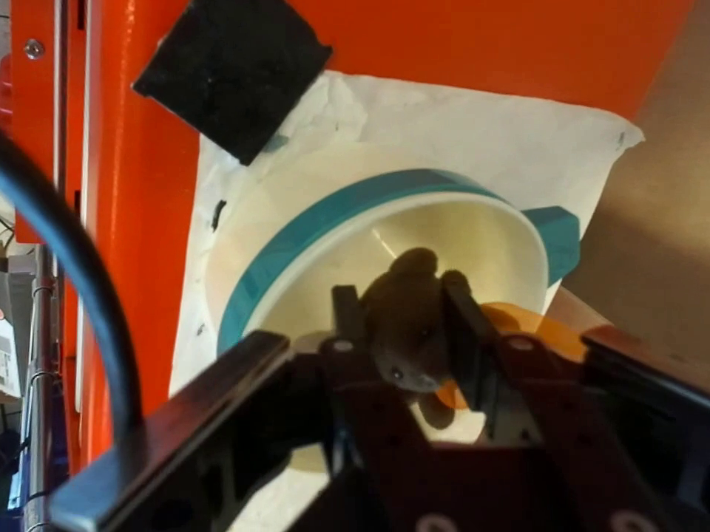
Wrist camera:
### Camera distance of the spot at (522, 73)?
About 22.4 cm.

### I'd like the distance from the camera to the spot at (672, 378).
11.0 cm.

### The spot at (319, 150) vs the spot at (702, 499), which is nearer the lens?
Pretty sure it's the spot at (702, 499).

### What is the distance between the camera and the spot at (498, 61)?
Estimated at 21.6 cm.

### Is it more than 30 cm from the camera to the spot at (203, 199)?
No

